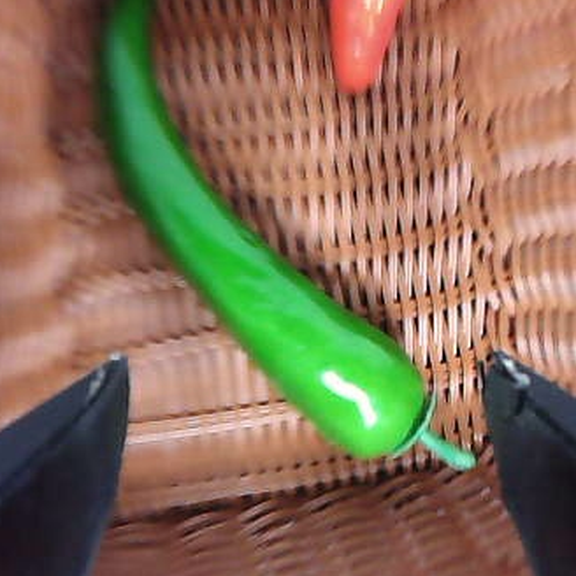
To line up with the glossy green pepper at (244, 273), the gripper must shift left.
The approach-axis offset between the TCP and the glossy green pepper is 8.3 cm.
